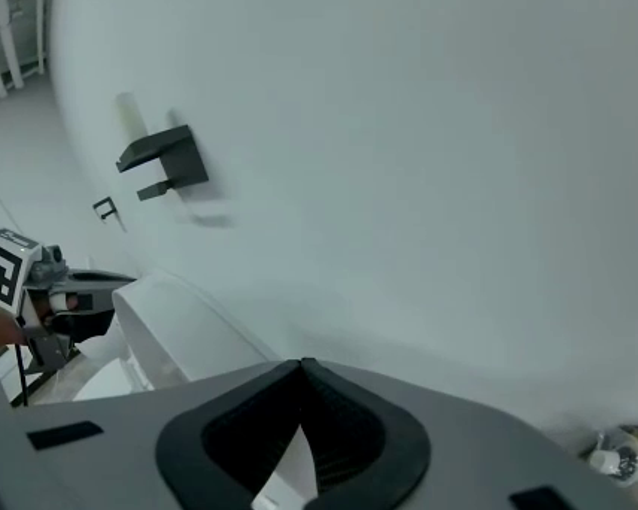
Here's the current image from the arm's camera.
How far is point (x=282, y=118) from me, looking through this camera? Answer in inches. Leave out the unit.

8.5

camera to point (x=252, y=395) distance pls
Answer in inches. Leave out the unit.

2.9

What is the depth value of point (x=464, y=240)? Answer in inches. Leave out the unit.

7.5

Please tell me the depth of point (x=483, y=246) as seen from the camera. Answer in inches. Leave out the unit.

7.2

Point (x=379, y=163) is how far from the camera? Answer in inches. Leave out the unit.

7.7

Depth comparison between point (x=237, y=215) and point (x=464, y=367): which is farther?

point (x=237, y=215)

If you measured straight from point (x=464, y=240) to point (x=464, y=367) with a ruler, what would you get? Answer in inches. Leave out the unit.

7.9

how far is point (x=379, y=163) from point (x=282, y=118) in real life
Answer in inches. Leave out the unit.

4.5

